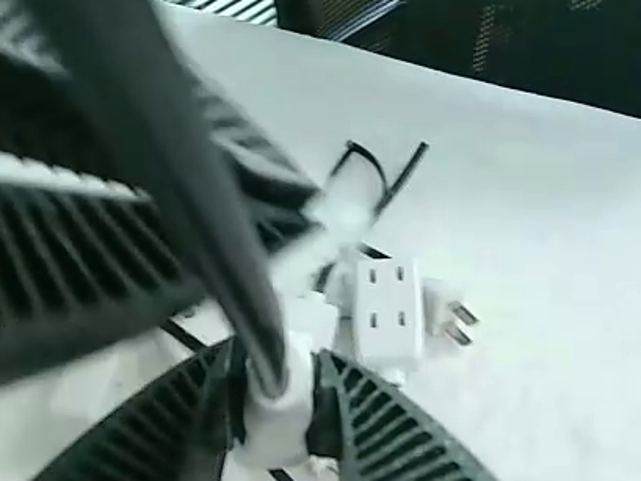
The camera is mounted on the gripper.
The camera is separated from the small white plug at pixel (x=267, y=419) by 119 mm.
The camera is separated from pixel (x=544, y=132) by 451 mm.
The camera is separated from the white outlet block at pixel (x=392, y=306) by 341 mm.
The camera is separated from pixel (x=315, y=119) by 468 mm.
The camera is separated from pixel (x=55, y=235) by 74 mm.
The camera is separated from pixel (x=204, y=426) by 106 mm.
